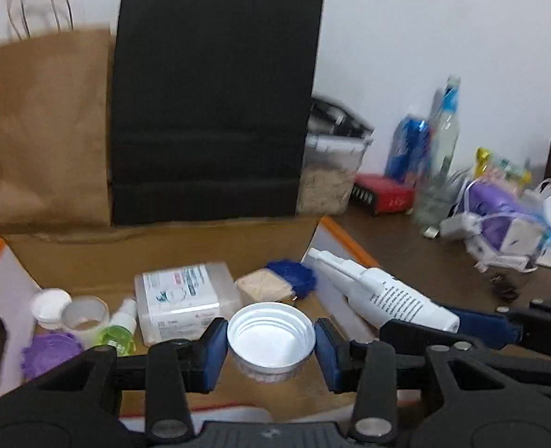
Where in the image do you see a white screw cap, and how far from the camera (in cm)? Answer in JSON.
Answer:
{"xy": [271, 343], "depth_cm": 14.7}

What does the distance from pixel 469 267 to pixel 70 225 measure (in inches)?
22.76

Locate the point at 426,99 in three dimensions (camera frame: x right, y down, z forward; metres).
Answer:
(0.305, -0.256, 0.631)

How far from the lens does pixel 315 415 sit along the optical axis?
0.227 metres

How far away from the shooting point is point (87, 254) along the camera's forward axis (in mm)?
293

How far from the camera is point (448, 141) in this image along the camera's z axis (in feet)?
2.071

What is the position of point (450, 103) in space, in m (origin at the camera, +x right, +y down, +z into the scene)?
(0.347, -0.243, 0.601)

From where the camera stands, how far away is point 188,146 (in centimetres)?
42.0

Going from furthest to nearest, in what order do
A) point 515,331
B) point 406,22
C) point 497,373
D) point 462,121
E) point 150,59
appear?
point 462,121
point 406,22
point 150,59
point 515,331
point 497,373

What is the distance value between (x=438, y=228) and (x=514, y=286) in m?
0.174

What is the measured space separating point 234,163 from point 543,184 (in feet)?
2.694

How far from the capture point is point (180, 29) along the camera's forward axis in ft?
1.161

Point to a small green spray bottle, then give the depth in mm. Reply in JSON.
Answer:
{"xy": [118, 333], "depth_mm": 240}

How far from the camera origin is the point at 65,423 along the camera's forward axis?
51 millimetres

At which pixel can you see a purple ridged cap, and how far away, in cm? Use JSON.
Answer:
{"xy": [51, 350], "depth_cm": 21.2}

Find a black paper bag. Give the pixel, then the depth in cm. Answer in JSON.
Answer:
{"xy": [212, 107], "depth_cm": 40.8}

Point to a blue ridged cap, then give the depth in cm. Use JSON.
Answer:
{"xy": [291, 277], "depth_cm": 34.8}

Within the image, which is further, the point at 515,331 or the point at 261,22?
the point at 261,22

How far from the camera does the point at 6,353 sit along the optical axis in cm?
19.1

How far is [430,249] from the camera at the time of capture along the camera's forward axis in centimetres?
49.6

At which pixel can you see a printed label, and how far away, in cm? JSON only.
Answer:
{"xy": [186, 296], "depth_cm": 26.7}

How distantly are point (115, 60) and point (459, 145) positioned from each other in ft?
2.348

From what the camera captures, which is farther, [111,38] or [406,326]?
[111,38]
